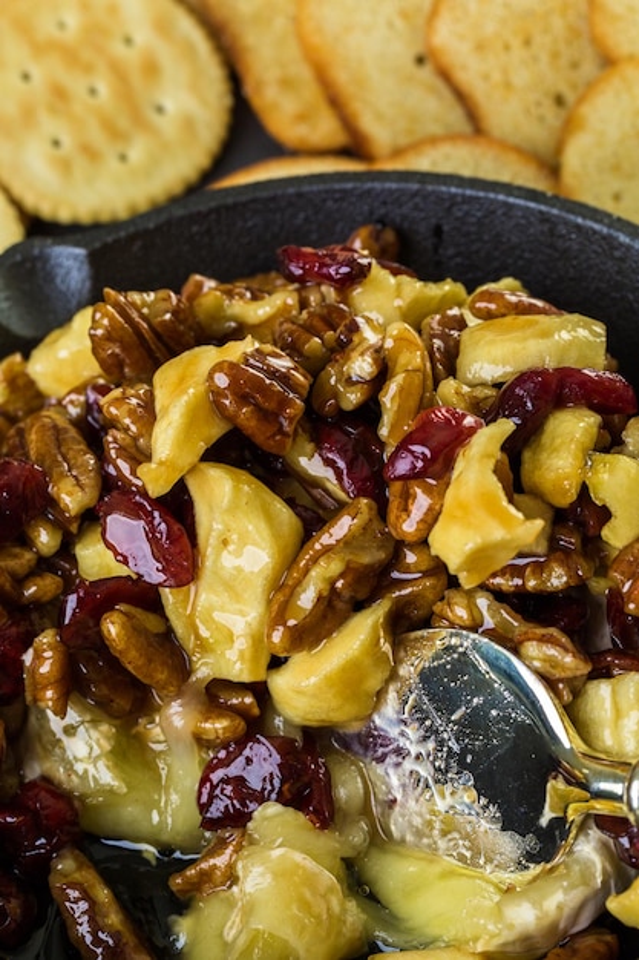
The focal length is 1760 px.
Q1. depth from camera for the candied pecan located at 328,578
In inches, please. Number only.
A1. 10.2

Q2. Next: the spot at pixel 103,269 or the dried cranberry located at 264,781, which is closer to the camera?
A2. dried cranberry located at 264,781

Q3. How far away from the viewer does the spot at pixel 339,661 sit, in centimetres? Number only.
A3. 26.0

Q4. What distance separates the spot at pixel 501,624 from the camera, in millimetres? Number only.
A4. 263

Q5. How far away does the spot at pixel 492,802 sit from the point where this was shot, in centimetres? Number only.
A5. 26.1

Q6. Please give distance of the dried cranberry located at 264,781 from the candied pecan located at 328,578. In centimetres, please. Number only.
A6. 3.2

